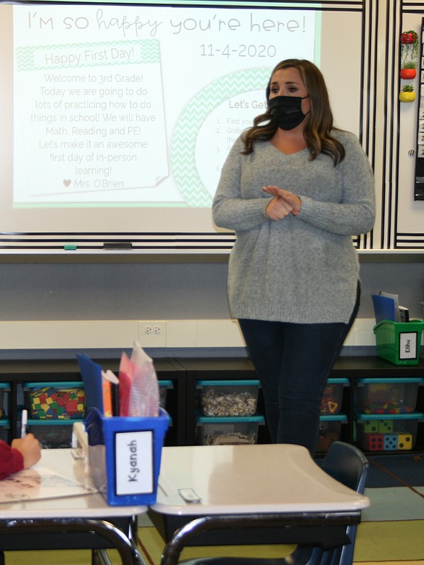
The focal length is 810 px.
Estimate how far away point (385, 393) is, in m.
3.97
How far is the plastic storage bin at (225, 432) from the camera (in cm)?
385.0
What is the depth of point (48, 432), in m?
3.77
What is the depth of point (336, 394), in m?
3.91
